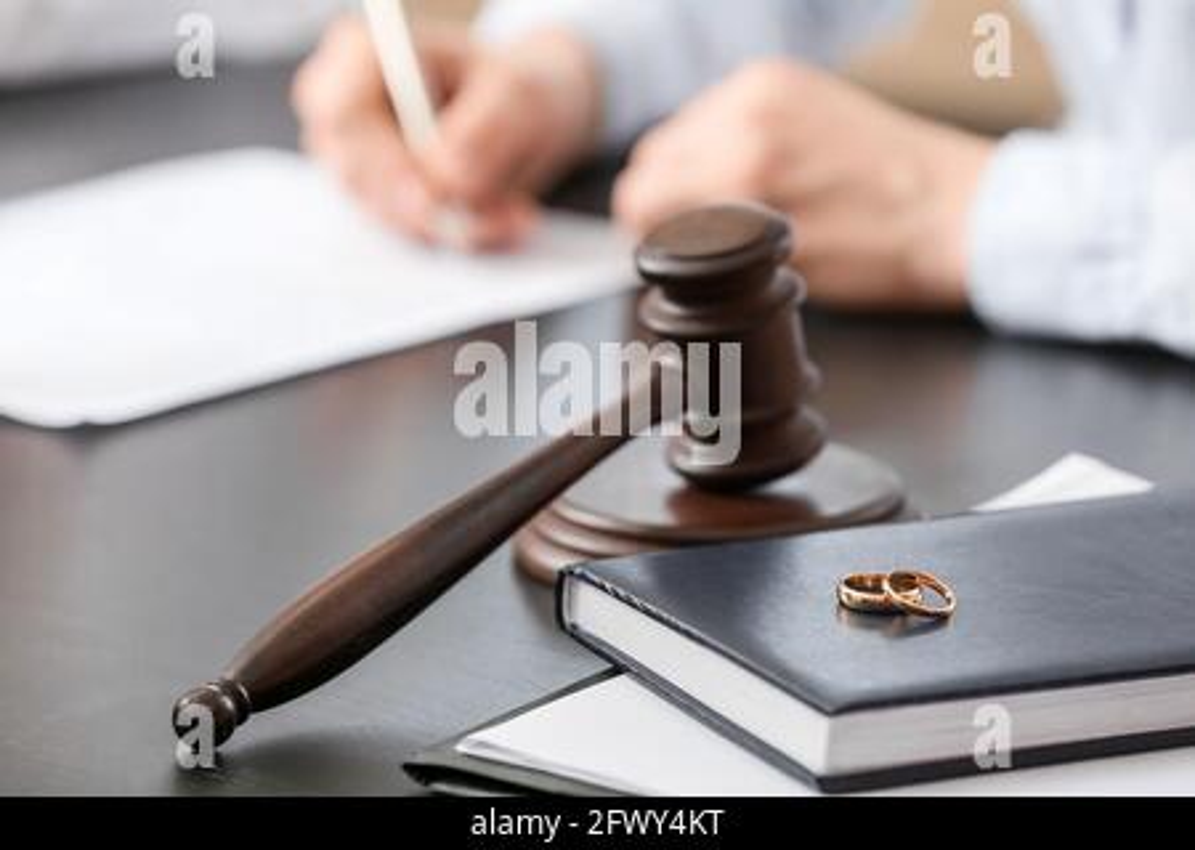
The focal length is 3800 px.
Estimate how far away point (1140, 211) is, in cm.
145.8
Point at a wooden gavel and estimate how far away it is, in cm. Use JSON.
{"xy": [731, 498], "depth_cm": 114.9}
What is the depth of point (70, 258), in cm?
154.4
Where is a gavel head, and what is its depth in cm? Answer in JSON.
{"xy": [723, 314], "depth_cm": 112.6}
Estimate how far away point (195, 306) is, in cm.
146.8
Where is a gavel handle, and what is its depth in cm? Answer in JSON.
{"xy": [402, 577], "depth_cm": 102.9}
